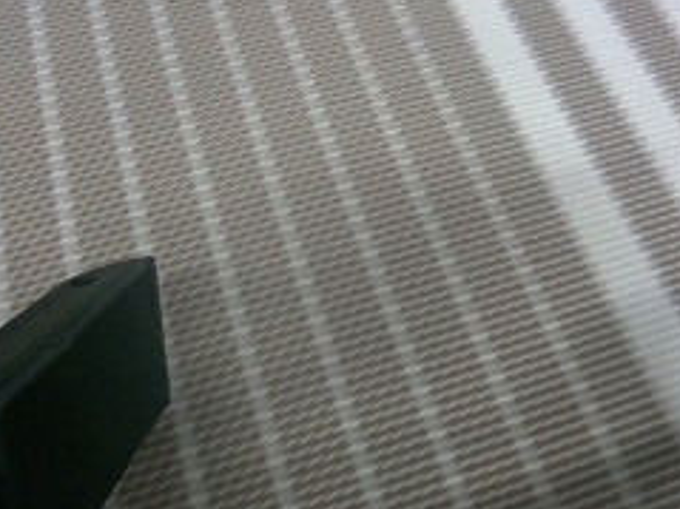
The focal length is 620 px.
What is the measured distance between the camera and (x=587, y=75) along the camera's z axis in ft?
0.424

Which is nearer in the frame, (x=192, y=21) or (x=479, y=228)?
(x=479, y=228)

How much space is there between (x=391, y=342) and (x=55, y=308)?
52 mm

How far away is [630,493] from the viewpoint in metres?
0.093

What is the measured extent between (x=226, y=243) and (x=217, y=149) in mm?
21

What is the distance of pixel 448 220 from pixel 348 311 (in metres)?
0.026

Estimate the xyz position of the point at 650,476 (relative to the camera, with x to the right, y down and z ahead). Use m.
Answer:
(0.049, 0.035, 0.094)

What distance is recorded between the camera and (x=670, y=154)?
12.0 centimetres

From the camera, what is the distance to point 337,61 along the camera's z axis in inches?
5.23

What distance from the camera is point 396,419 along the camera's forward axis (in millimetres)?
100

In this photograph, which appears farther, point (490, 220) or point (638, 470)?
point (490, 220)

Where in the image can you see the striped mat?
(357, 209)

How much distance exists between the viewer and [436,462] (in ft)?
0.317

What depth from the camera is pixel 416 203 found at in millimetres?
117

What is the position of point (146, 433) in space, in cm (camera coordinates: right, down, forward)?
(-3.1, 2.9, 10.1)

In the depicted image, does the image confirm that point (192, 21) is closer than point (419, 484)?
No

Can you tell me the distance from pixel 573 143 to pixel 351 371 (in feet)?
0.211

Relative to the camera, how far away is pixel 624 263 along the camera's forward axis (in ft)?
0.361
